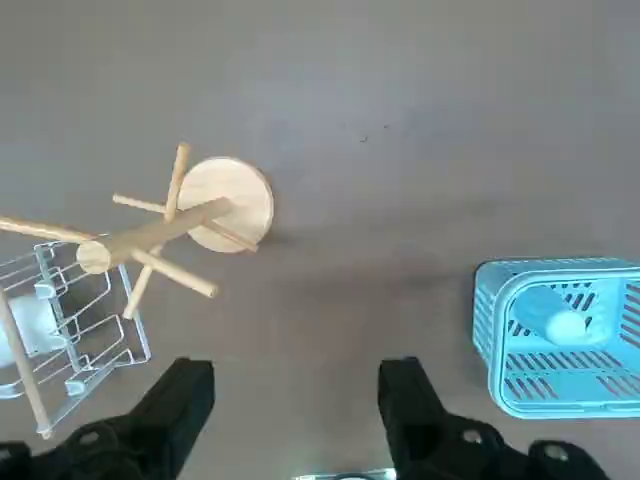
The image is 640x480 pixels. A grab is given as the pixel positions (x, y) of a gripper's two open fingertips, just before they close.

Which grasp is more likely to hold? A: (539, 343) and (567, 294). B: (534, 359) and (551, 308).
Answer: A

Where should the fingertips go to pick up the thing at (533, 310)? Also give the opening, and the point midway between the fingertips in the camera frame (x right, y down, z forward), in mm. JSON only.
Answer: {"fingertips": [[538, 340], [570, 299]], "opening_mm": 78, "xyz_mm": [346, 114, 575]}

